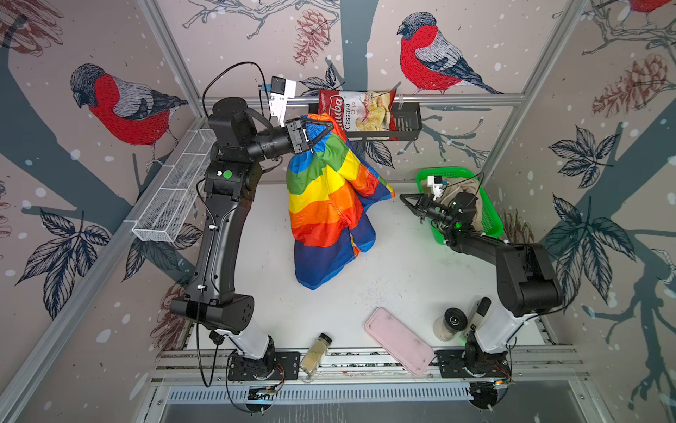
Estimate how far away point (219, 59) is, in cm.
87.0
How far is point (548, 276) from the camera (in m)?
0.499
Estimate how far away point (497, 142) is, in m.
1.108
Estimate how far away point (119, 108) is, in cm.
66.1
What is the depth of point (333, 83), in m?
0.955
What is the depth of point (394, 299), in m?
0.878
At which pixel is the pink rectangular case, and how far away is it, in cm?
(403, 345), 75.6 cm
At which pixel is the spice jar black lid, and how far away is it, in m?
(319, 348), 0.751 m
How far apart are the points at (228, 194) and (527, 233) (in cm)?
104.0
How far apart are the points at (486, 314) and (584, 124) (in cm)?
62.4
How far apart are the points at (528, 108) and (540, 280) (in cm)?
76.3
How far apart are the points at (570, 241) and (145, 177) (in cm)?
127.7
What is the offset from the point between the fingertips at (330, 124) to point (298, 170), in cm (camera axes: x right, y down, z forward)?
-8.5, 8.9, 7.8
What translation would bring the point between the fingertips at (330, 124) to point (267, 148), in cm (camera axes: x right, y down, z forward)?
-12.0, 6.4, -5.6
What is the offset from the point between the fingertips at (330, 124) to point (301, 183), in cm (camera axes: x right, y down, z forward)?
-8.2, 12.0, 10.1
